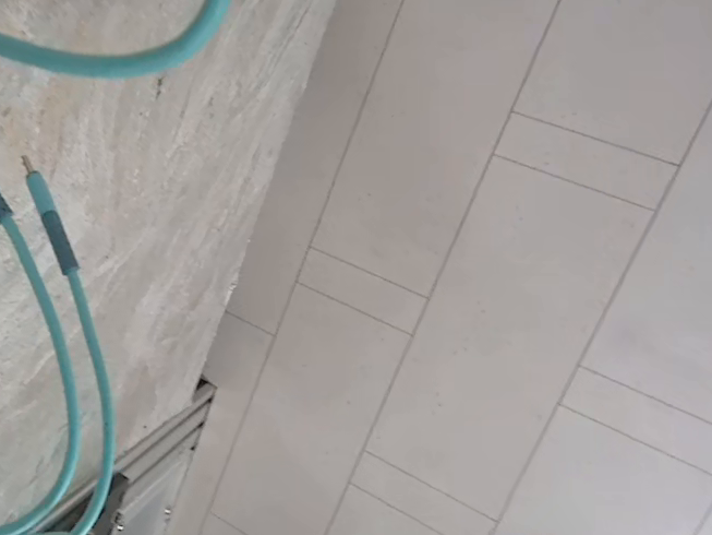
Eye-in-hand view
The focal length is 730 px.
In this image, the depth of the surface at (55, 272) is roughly 36.2 cm.
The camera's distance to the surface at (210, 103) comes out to 48.0 cm.
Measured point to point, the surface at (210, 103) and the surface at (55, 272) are 16.9 cm apart.
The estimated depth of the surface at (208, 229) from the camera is 57.7 cm.
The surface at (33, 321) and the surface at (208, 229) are 23.3 cm apart.
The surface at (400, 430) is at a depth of 78.0 cm.
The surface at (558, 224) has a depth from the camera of 73.0 cm.
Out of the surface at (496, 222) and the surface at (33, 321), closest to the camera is the surface at (33, 321).
